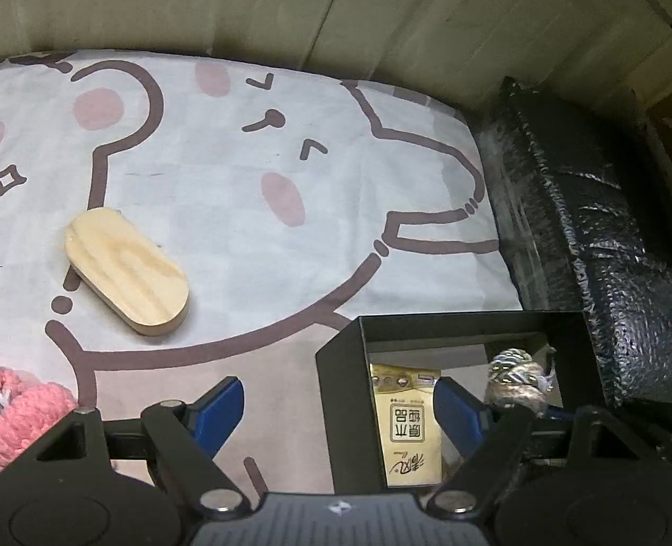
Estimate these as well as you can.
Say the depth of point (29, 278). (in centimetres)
It's roughly 19.9 centimetres from the lens.
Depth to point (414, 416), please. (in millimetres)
221 millimetres from the camera.
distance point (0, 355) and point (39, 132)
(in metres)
roughly 0.175 metres
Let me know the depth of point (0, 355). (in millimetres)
About 173 millimetres.
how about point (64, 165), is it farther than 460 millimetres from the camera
No.
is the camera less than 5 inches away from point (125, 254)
No.
